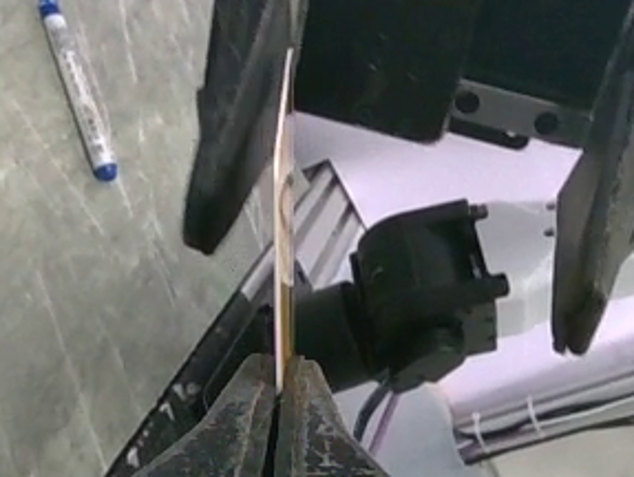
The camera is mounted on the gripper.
Question: Point [111, 250]: less than 0.7 meters from camera? Answer in JSON.
Answer: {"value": true}

Question: Assess if the slim pen at [74, 85] is at a larger distance from the camera than point [482, 383]. Answer in JSON.
Answer: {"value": false}

Question: I'd like the distance from the camera to point [531, 151]. Measure in m. A rough figure will do. Answer in JSON.
Answer: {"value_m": 0.75}

Question: How far from the camera would you say point [120, 462] is? Measure in m. A rough figure will do. Answer in JSON.
Answer: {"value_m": 0.38}

Question: Not the pixel distance, the real one: how far is the slim pen at [74, 85] from point [531, 151]? Measure in m. A rough figure will do. Answer in JSON.
Answer: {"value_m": 0.43}

Question: what depth is point [164, 146] at
Measure in m. A rough figure will do. Answer in JSON.
Answer: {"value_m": 0.53}

Question: Give the depth of point [149, 310] relative to the camera. Measure in m. A rough figure will do. Answer in JSON.
Answer: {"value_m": 0.45}

Question: Is point [559, 290] more than 0.3 meters from where the picture was taken? Answer in JSON.
Answer: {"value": false}

